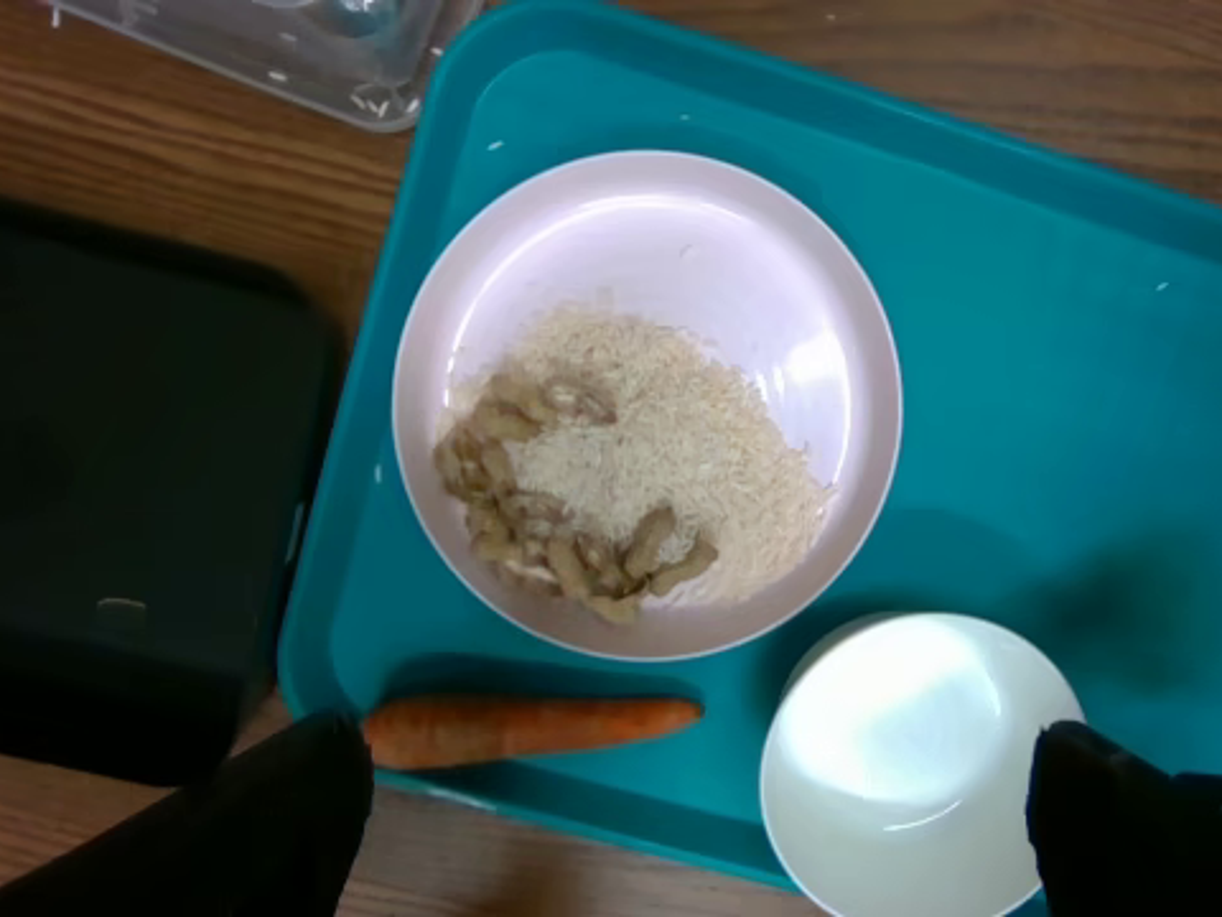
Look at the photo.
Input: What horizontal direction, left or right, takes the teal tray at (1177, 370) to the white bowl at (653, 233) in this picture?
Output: Left
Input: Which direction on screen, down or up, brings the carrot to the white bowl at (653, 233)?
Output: Up
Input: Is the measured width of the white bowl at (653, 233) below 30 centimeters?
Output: Yes
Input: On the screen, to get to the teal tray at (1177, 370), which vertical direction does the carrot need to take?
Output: Up
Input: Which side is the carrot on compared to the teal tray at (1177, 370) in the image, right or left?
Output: Left
